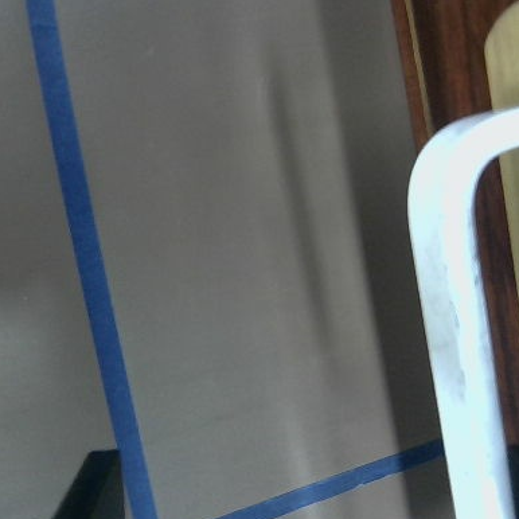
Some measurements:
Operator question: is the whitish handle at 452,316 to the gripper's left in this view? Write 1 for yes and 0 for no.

0

